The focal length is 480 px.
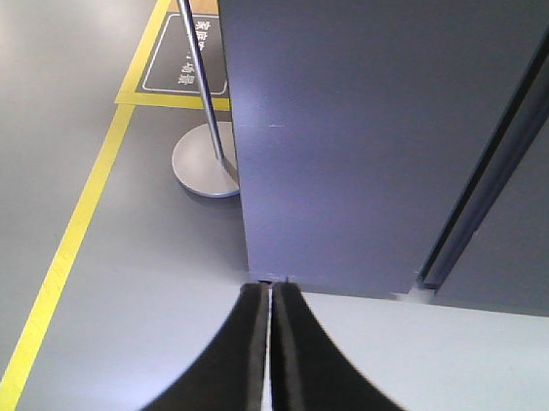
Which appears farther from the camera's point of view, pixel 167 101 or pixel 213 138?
pixel 167 101

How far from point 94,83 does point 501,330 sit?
140.9cm

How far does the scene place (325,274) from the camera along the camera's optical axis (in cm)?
106.6

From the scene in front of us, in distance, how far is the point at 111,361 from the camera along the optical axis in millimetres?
1076

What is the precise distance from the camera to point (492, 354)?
1.06 m

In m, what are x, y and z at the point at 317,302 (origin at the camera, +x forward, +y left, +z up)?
(1.147, -0.102, -0.230)

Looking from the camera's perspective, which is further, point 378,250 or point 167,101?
point 167,101

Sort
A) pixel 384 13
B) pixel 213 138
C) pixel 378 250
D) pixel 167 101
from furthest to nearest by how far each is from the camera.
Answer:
pixel 167 101
pixel 213 138
pixel 378 250
pixel 384 13

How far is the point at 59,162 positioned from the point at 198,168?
0.43 m

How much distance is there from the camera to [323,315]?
113.1cm

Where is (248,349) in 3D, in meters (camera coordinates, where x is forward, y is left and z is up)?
(0.085, 0.005, -0.025)

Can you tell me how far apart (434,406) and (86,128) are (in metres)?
1.23

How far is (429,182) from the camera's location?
776 mm

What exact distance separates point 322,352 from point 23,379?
118.0 centimetres

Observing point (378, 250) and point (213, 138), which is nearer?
point (378, 250)

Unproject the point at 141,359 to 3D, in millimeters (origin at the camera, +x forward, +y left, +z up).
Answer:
(1076, 293, -342)

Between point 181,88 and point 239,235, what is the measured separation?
607 mm

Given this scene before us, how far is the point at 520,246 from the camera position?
893 millimetres

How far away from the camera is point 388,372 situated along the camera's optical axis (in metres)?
1.05

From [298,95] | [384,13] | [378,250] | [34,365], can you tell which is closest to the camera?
[384,13]

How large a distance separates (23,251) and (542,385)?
1.25 metres

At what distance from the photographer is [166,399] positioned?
0.07 metres

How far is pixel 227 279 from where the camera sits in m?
1.18
